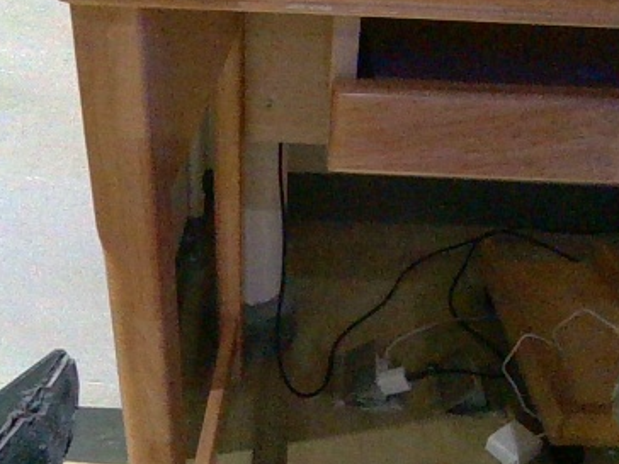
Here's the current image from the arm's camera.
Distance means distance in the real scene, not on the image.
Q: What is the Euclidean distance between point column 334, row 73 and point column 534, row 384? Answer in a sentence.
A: Taking depth into account, point column 334, row 73 and point column 534, row 384 are 802 mm apart.
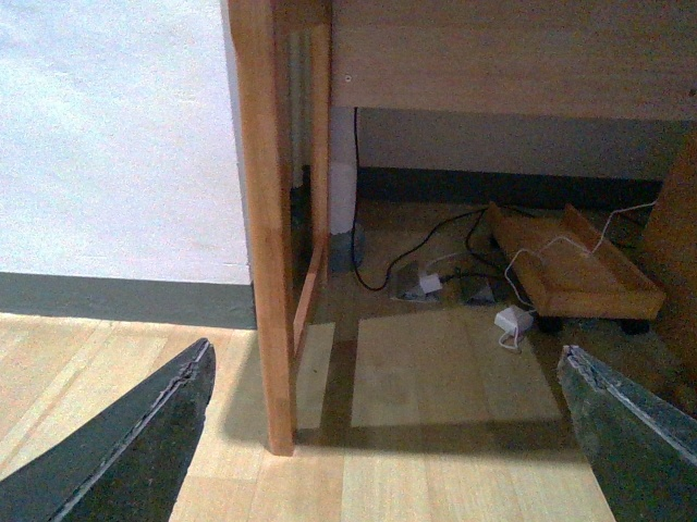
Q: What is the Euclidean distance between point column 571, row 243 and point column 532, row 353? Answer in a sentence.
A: Taking depth into account, point column 571, row 243 and point column 532, row 353 are 410 mm apart.
